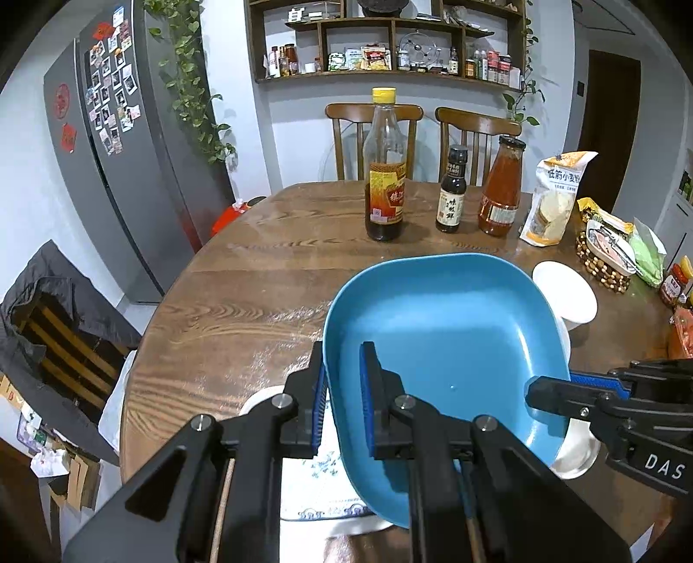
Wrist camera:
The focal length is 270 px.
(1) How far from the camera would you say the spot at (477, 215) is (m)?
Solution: approx. 0.494 meters
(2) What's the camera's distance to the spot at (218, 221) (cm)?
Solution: approx. 122.5 centimeters
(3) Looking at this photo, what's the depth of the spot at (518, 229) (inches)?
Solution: approx. 18.1 inches
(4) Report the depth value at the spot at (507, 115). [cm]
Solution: approx. 103.1 centimeters
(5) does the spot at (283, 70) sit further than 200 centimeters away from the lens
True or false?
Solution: false
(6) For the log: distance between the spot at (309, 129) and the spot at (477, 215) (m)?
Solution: approx. 1.107 meters
